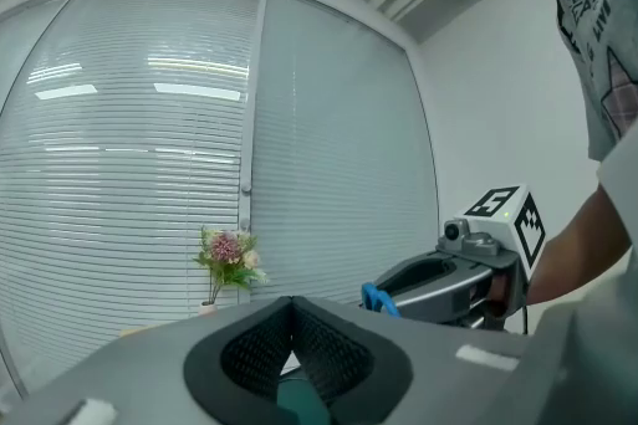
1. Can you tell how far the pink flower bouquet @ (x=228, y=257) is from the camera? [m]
About 0.389 m.
